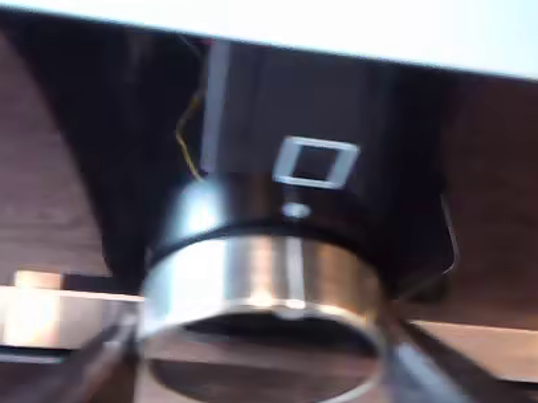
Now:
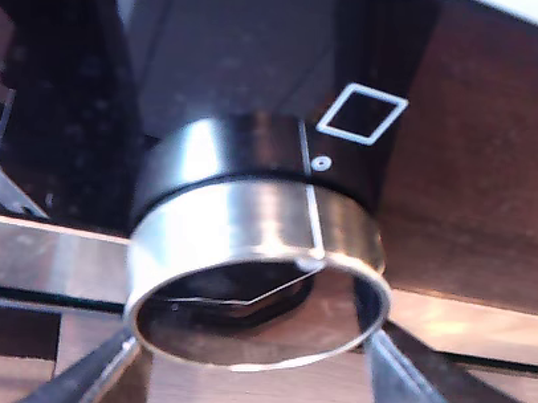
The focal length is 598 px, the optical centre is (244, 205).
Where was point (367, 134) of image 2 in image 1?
moved
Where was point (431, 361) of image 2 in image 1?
on the gripper
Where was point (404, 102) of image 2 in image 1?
moved
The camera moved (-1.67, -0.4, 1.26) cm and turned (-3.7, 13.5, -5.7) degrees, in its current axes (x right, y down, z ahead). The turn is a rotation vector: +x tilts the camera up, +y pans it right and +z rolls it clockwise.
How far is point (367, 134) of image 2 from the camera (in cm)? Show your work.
In image 1: it moved, so can't triangulate
Depth by eye: about 9.3 cm
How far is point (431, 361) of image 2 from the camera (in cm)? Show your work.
In image 1: it moves with the camera, so can't triangulate
Depth by eye: about 10.5 cm
